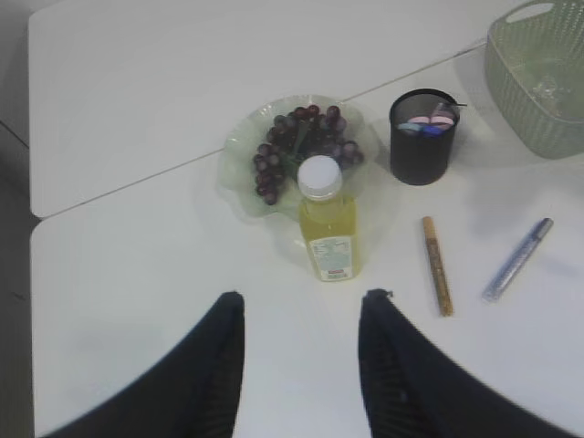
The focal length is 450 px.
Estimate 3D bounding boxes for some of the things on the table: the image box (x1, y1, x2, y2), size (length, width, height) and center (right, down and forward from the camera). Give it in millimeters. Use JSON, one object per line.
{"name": "yellow bottle with white cap", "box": [297, 156, 360, 281], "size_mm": [56, 48, 202], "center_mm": [43, 14, 491]}
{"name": "black mesh pen holder", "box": [390, 89, 460, 185], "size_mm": [82, 77, 108], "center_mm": [169, -105, 588]}

